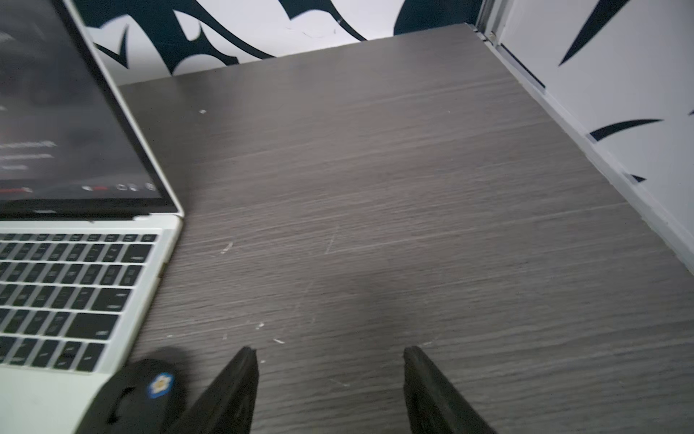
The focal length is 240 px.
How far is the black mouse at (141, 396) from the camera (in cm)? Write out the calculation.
Physical size ~ 5.3 cm
Opposite edges: (95, 396), (184, 396)
Size in pixels = 184 - 95 = 89 px
Depth = focal length * physical size / size in pixels = 240 * 5.3 / 89 = 14.3 cm
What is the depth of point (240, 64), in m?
0.40
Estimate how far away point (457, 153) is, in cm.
24.6
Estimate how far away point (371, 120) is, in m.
0.29
